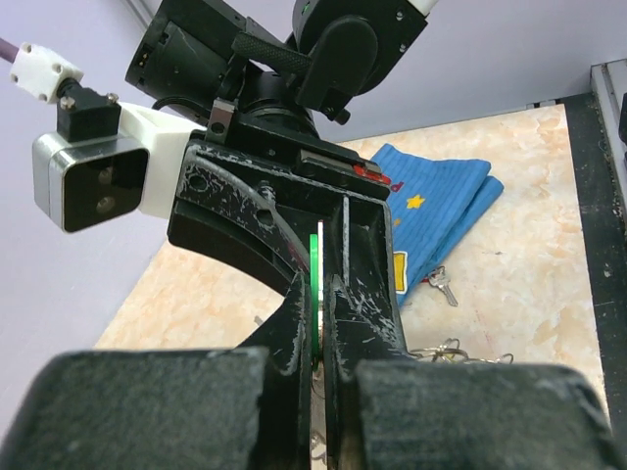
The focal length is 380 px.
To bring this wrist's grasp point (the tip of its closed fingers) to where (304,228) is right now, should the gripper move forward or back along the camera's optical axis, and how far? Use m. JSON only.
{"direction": "forward", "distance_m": 0.024}

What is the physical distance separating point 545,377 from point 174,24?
242mm

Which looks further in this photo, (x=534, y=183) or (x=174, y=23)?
(x=534, y=183)

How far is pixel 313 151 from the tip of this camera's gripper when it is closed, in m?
0.07

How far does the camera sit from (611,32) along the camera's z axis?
1.793 feet

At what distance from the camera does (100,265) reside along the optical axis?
661mm

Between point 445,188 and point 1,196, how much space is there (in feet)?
2.04

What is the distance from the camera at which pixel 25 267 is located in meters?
0.56

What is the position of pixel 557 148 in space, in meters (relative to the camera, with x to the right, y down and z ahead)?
(0.323, -0.118, 0.511)

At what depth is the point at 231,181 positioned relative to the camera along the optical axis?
15.8 centimetres

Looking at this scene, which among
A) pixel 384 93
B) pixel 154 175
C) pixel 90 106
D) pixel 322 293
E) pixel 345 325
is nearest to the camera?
pixel 345 325

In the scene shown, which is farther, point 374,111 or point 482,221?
point 374,111

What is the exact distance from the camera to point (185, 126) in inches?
6.94

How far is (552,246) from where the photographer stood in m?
0.42

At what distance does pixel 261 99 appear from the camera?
0.22 metres

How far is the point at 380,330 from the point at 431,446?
0.397ft

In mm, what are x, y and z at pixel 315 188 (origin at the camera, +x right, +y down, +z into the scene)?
(-1, -22, 177)

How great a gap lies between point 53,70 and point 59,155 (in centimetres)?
3.4

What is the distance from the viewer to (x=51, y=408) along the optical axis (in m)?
0.03

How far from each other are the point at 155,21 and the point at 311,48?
88mm

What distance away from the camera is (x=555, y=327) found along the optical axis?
0.37 meters

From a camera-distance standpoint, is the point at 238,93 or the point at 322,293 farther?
the point at 238,93

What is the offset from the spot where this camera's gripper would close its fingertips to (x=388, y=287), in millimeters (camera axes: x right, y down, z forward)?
(29, 3, 13)

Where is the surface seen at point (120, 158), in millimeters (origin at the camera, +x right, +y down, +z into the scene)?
(-87, -34, 168)

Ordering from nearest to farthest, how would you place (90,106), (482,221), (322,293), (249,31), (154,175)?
(322,293) → (90,106) → (154,175) → (249,31) → (482,221)

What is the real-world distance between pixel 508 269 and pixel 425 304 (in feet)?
0.33

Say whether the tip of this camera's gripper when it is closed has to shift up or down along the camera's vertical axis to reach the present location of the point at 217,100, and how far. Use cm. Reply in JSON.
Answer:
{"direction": "up", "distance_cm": 7.8}
